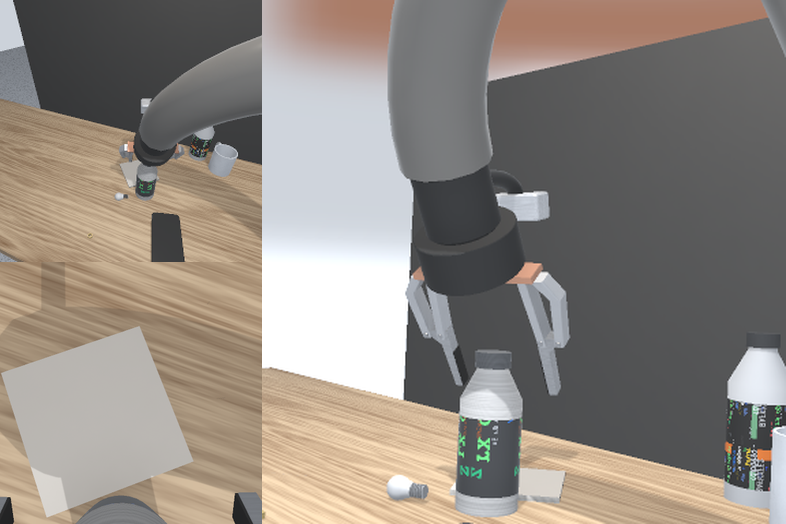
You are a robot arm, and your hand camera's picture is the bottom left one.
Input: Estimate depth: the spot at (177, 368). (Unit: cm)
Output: Approximately 25.0cm
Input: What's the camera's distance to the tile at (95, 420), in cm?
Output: Approximately 23.6cm
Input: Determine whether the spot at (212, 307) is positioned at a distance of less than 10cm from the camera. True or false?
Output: False
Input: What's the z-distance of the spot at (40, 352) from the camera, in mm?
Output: Approximately 250mm
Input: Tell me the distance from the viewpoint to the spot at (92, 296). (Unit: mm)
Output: Approximately 260mm
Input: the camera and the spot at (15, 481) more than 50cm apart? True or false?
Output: False
